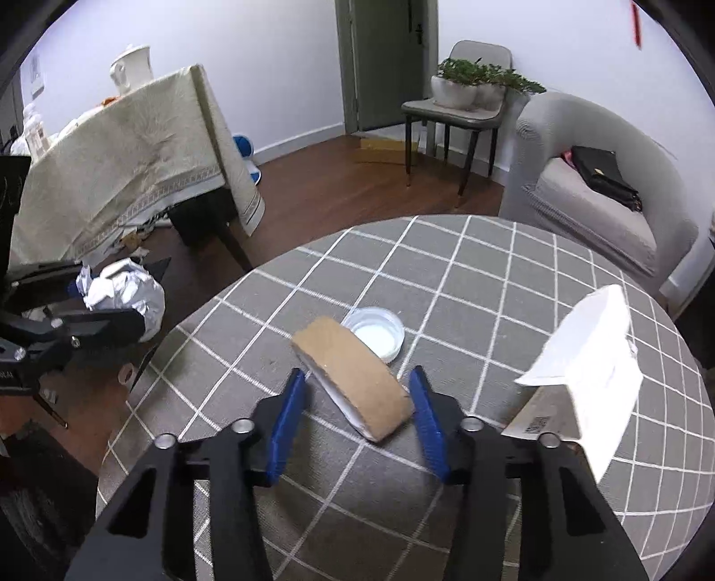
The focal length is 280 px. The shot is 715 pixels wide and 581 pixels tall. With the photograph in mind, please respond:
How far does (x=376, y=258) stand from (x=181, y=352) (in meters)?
0.143

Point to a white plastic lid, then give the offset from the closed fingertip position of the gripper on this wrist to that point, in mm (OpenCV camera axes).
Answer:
[378,333], offset (10, -20, 14)

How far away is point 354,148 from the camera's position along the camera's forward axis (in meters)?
1.743

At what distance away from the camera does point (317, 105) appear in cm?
170.4

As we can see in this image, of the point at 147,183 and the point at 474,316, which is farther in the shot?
the point at 147,183

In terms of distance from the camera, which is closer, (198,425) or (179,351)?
(198,425)

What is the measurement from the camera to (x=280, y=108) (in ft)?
5.061

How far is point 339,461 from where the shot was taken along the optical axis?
10.6 cm

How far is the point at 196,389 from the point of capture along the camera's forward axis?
12.8 cm

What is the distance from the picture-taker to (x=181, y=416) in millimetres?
118

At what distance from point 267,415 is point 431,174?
1.579 meters

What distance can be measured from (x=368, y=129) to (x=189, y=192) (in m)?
2.113

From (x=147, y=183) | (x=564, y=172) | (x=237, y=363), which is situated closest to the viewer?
(x=237, y=363)

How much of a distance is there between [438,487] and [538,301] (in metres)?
0.131

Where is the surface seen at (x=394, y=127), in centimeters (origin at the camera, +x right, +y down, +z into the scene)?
(34.4, -159.6, 213.5)

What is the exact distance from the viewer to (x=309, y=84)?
1.536 m

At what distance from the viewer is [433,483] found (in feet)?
0.316

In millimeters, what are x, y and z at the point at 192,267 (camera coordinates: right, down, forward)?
(-703, -147, 1017)

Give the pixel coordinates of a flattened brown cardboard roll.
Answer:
[355, 382]
